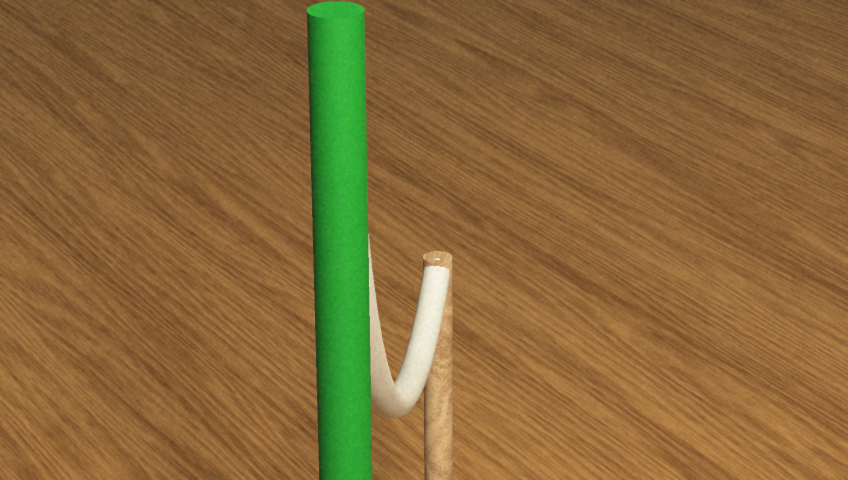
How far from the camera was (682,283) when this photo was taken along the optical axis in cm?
150.1

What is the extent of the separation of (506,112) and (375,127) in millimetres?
101

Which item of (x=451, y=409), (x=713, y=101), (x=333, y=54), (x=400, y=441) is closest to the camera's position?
(x=333, y=54)

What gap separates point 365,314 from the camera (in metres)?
0.820

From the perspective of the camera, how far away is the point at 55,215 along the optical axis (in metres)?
1.610

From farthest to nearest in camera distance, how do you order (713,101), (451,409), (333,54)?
(713,101), (451,409), (333,54)

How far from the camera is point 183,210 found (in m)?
1.617

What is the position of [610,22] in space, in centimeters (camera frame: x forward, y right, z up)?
(198.8, 15.3, 17.9)

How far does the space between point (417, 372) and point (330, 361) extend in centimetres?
17.9

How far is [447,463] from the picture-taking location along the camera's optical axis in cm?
110.3

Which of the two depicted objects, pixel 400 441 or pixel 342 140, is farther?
pixel 400 441

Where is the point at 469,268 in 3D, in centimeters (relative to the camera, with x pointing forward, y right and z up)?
(152.4, 2.9, -1.8)

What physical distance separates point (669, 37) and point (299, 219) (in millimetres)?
473

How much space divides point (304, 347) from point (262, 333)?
0.107 ft

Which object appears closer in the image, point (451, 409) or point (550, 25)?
point (451, 409)

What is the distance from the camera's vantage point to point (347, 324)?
2.680 feet

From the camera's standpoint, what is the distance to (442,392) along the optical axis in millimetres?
1088

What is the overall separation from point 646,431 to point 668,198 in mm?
342

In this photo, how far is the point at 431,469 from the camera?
43.45 inches

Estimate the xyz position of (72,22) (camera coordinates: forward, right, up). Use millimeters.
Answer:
(1998, -291, 180)

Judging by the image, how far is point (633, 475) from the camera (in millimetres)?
1272

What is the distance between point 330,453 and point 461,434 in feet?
1.585
